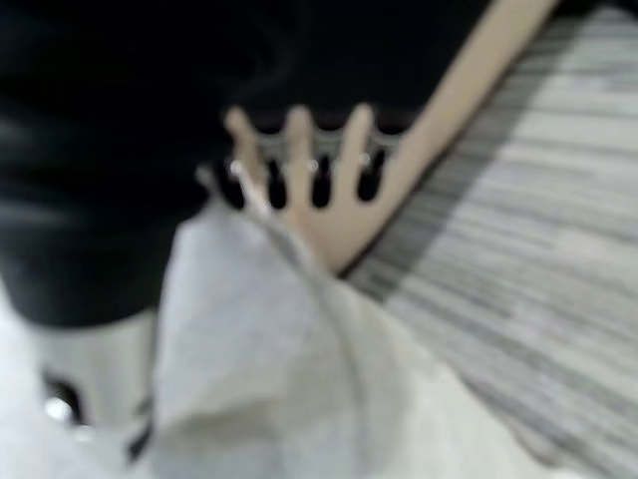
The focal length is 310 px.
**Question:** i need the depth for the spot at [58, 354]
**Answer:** about 2.7 inches

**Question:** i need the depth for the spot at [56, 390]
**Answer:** about 2.9 inches

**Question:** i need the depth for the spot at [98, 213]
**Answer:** about 2.1 inches

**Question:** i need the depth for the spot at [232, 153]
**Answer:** about 2.5 inches

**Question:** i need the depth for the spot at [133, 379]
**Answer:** about 3.1 inches

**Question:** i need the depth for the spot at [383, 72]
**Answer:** about 2.7 inches

